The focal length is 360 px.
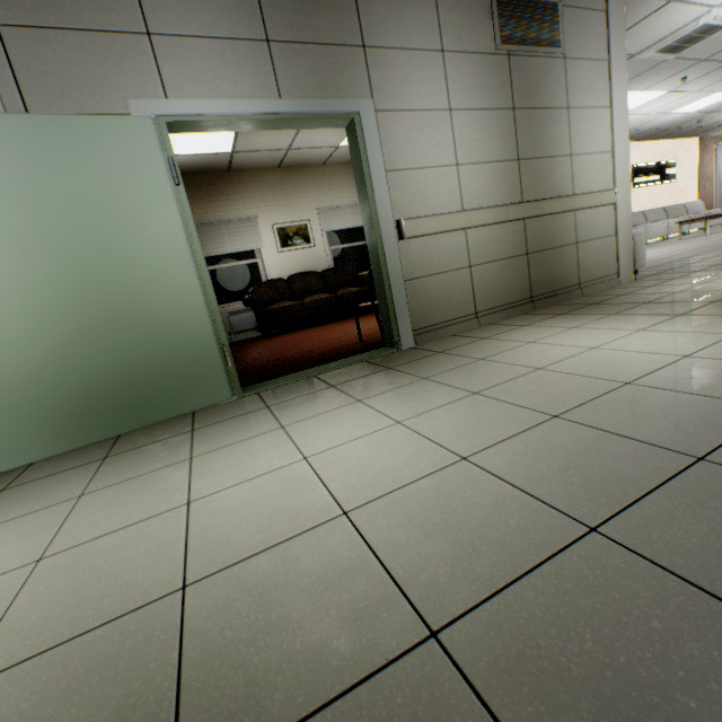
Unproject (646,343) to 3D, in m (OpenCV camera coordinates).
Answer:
(1.79, -0.11, 2.26)

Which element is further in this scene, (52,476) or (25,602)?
(52,476)

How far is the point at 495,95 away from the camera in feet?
11.9

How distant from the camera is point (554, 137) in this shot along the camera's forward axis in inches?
157

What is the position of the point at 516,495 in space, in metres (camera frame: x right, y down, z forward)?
(0.48, 0.42, 1.12)

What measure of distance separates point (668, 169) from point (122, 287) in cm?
1726

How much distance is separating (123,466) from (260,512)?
1182 millimetres

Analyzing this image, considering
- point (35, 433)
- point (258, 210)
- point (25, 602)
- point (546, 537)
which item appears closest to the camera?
point (546, 537)

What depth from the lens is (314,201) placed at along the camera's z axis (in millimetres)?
7953

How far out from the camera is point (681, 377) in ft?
5.55

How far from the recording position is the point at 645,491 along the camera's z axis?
102 cm

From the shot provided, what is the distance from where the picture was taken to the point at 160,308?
2.55 m

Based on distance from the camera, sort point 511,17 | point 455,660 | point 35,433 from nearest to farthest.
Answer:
point 455,660
point 35,433
point 511,17

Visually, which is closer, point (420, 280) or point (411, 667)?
point (411, 667)

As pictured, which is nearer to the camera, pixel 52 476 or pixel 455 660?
pixel 455 660

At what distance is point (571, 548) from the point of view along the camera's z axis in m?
0.89

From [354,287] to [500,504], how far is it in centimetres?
720

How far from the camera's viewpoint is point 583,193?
4207mm

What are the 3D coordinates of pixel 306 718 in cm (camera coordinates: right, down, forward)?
(-10, 64, 65)

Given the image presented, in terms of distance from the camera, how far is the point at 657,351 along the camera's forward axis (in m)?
2.09

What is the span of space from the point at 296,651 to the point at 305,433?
120 centimetres

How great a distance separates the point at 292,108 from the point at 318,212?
530cm

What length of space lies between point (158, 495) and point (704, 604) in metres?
1.79
